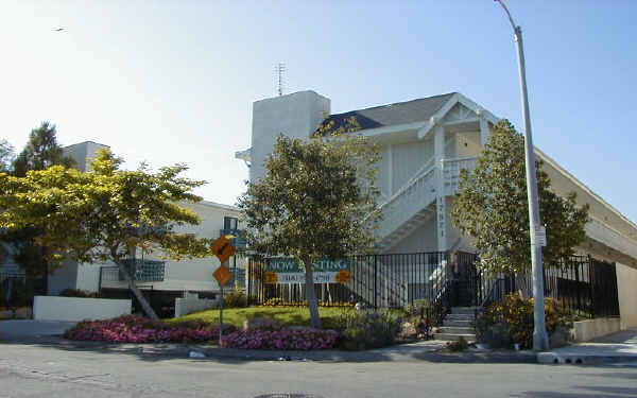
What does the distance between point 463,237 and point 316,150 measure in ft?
26.9

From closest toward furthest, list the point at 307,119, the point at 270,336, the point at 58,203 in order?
the point at 270,336 → the point at 58,203 → the point at 307,119

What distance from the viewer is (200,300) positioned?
22.7 m

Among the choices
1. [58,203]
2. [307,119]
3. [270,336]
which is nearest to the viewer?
[270,336]

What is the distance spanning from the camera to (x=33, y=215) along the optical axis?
18.0 m

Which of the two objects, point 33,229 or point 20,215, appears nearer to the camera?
point 20,215

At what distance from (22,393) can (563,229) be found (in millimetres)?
12268

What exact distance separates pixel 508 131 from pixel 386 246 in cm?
832

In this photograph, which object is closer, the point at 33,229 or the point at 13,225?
the point at 13,225

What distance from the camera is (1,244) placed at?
2745 centimetres

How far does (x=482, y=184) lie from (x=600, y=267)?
610cm

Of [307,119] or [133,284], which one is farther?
[307,119]

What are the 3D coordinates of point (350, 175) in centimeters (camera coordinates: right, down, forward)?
(87, -62, 1656)

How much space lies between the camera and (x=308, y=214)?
16.1 m

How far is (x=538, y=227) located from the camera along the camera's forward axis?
13.1 meters

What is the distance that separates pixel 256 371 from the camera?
10.8m

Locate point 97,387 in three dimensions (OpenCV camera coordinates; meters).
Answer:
(-3.04, 2.60, 8.51)

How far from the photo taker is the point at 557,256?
15.4 metres

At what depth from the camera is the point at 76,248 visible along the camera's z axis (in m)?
18.3

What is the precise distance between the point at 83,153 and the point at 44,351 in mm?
16955

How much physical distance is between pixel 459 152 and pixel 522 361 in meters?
13.0

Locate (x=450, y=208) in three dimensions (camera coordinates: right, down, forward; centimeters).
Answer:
(471, 34, 2208)

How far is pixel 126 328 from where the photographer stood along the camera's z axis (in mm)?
17531
